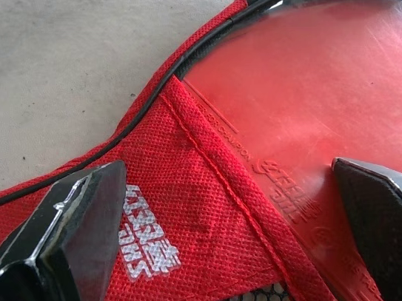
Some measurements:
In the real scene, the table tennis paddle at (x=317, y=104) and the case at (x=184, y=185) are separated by 61 millimeters, point to point.
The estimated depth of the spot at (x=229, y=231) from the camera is 89 millimeters.
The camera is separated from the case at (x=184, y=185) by 97 millimeters.
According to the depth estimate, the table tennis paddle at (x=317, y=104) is 113 millimeters from the camera.
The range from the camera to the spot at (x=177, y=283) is 84 millimeters.
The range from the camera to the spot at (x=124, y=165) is 100 millimeters.
